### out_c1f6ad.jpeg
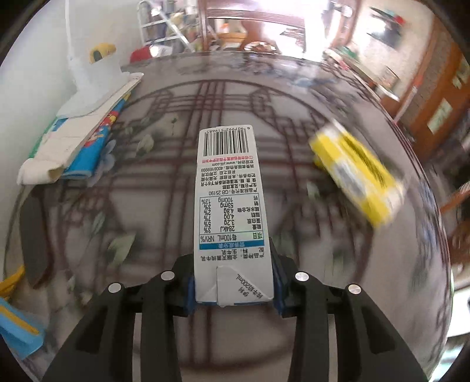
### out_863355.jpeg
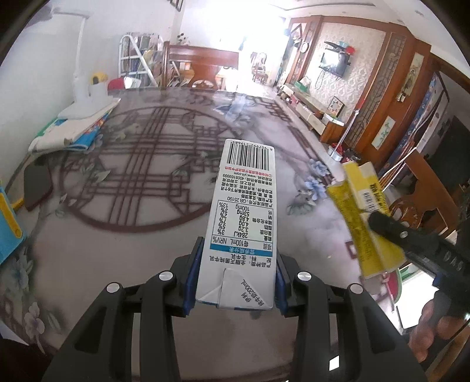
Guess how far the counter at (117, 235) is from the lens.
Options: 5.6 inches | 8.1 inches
8.1 inches
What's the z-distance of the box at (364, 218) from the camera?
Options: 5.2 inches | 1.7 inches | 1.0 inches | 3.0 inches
5.2 inches
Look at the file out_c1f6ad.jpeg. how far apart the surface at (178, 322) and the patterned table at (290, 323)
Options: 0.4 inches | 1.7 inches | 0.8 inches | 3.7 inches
3.7 inches
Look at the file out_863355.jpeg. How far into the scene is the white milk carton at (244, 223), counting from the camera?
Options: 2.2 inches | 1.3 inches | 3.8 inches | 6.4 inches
3.8 inches
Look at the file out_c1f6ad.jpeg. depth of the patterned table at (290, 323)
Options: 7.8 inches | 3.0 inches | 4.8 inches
4.8 inches
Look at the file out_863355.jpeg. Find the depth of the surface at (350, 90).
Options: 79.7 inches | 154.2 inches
79.7 inches
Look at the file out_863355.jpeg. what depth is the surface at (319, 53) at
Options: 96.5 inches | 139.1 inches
96.5 inches
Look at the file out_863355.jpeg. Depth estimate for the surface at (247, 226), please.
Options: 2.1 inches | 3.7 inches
3.7 inches
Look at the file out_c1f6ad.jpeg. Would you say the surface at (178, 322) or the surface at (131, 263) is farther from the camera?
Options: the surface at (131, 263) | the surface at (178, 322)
the surface at (131, 263)
